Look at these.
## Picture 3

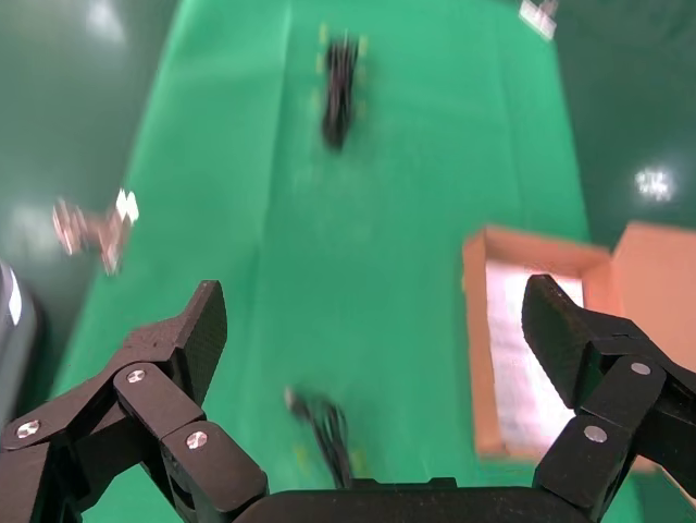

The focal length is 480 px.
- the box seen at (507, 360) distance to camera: 54.8 cm
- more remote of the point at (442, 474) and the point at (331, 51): the point at (331, 51)
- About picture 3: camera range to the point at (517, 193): 68.1 cm
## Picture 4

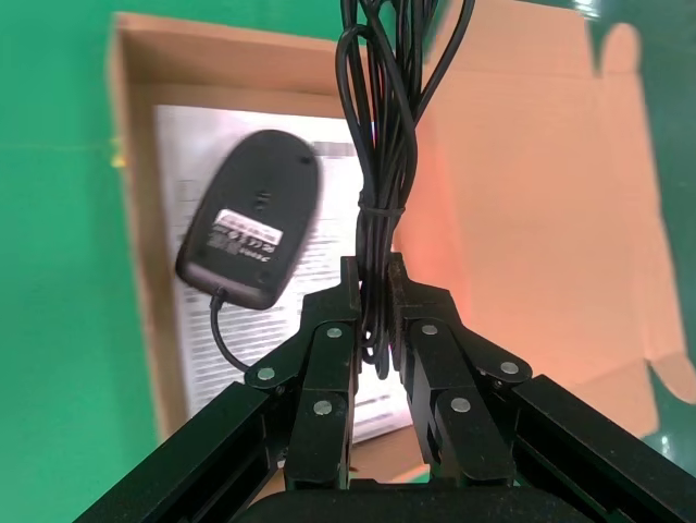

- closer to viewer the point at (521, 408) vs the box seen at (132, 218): the point at (521, 408)
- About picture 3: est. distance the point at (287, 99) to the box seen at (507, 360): 42.8 cm
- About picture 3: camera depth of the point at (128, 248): 47.8 cm
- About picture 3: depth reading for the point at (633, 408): 8.8 cm
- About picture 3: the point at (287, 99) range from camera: 62.8 cm
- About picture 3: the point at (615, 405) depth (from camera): 8.9 cm
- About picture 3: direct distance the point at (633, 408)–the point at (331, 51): 69.3 cm
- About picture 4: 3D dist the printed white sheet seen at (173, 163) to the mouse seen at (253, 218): 5.6 cm
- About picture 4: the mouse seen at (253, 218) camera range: 25.7 cm
